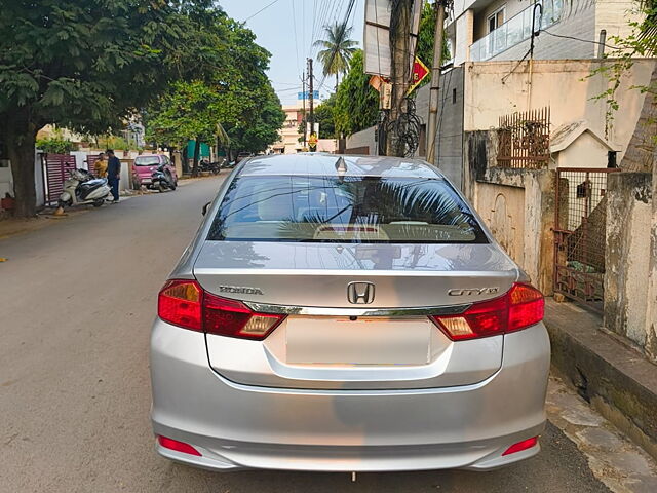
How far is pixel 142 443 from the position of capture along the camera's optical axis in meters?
3.45

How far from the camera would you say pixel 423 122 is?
49.9 feet

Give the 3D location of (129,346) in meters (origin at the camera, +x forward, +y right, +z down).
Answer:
(5.19, -1.69, 0.85)

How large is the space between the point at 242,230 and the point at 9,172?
576 inches

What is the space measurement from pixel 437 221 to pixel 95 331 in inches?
145

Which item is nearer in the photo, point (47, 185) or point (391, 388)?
point (391, 388)

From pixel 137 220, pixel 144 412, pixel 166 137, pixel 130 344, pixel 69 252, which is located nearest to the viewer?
pixel 144 412

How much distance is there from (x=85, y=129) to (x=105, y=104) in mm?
4045

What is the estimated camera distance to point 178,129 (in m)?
37.8

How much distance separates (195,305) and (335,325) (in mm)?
593

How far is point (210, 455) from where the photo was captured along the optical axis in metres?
2.54

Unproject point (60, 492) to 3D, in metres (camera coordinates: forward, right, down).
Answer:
(2.94, -1.29, 1.18)

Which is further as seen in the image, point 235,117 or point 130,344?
point 235,117

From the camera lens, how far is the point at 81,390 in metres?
4.23

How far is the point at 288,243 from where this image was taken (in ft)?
9.50

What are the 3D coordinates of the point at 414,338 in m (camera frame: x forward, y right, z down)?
(2.48, 0.35, 0.37)

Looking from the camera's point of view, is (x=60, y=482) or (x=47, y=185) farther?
(x=47, y=185)

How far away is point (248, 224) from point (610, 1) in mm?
12736

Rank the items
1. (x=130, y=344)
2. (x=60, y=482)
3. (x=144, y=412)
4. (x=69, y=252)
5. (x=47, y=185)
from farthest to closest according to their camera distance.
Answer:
(x=47, y=185) > (x=69, y=252) > (x=130, y=344) > (x=144, y=412) > (x=60, y=482)

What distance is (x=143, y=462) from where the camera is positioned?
323cm

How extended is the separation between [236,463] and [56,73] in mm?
12518

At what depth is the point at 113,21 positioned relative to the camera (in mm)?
11508

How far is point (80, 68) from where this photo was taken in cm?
1159
